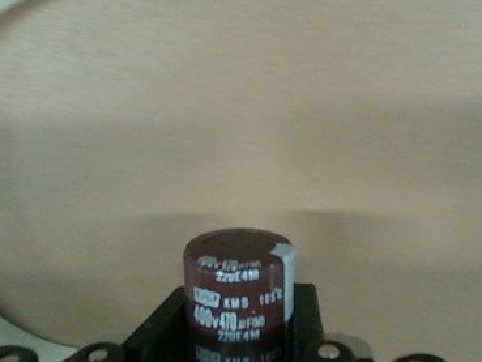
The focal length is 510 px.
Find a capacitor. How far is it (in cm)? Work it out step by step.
Location: (237, 269)
Edge pixels: (190, 329), (290, 329)
Size in pixels = 290 - 190 = 100 px
Physical size ≈ 2.6 cm
Distance = focal length × physical size / size in pixels = 510 × 2.6 / 100 = 13.3 cm
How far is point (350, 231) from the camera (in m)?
0.196
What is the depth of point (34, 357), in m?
0.112
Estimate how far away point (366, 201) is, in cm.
19.4
